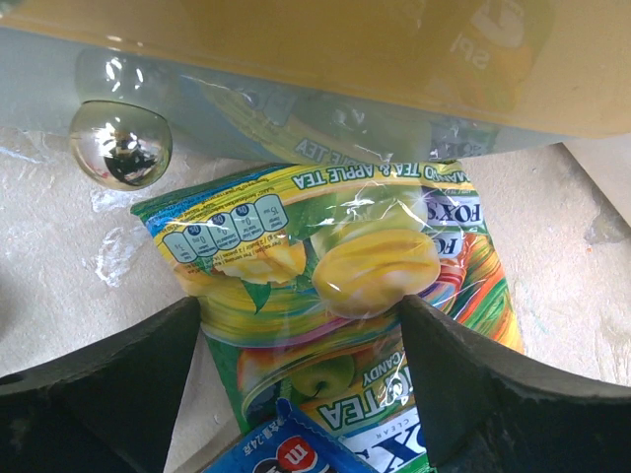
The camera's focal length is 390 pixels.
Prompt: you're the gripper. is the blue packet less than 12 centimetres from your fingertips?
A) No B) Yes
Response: B

